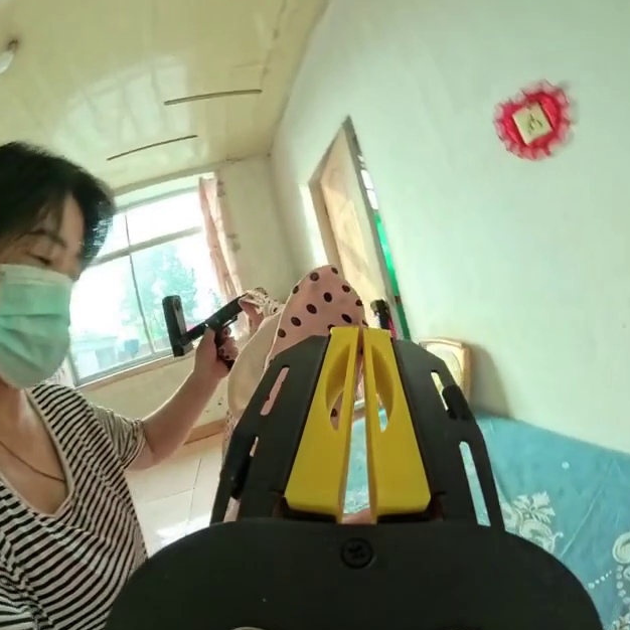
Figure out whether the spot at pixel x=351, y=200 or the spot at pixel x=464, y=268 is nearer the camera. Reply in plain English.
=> That's the spot at pixel x=464, y=268.
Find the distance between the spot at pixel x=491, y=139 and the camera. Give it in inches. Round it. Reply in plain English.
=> Approximately 30 inches.
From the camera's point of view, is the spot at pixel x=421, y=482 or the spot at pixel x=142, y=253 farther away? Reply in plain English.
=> The spot at pixel x=142, y=253 sits farther back.
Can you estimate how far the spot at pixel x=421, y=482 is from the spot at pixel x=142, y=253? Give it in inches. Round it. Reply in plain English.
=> They're about 169 inches apart.
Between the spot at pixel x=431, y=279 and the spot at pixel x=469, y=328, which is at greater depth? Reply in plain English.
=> I think the spot at pixel x=431, y=279.
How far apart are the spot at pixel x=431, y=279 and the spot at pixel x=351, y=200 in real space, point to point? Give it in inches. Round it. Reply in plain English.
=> Roughly 35 inches in a straight line.
